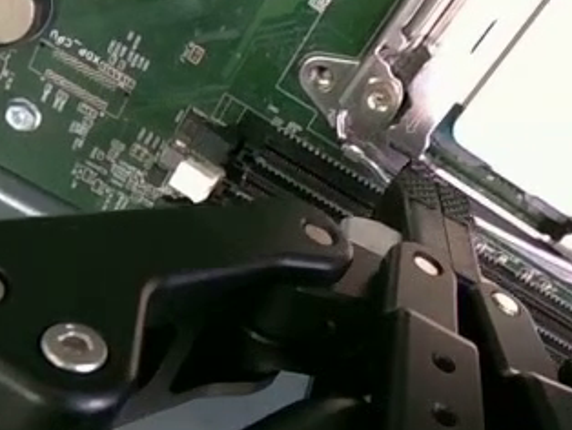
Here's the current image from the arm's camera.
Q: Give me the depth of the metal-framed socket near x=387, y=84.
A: ~15.2 centimetres
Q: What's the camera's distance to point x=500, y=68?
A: ~14.5 centimetres
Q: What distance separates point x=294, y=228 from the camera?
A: ~11.1 centimetres
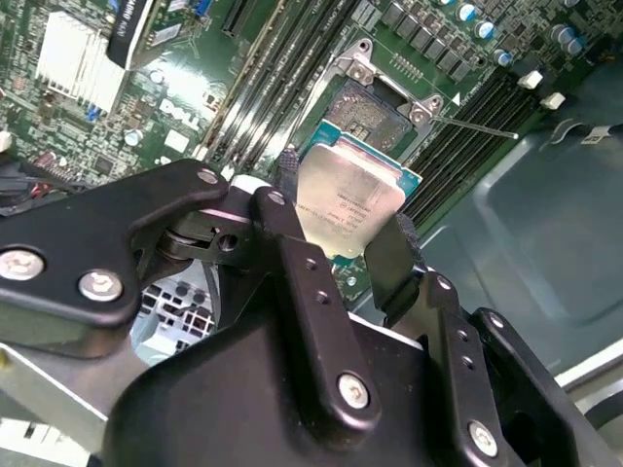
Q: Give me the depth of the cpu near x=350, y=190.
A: ~14.4 centimetres
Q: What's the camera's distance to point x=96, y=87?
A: ~22.9 centimetres
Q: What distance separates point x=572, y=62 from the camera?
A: ~22.2 centimetres
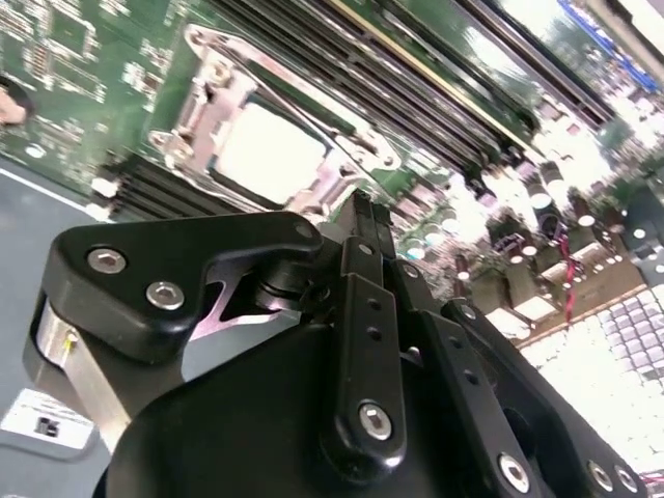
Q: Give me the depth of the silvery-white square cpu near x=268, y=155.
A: ~18.5 centimetres
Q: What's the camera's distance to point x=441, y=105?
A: ~16.6 centimetres
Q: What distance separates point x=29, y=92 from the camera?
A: ~18.5 centimetres
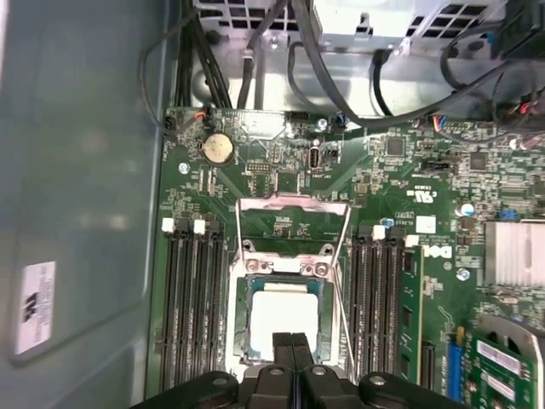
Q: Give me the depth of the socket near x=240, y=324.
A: ~22.6 centimetres
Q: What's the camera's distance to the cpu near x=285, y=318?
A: ~21.9 centimetres
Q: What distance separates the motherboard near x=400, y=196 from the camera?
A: ~23.3 centimetres
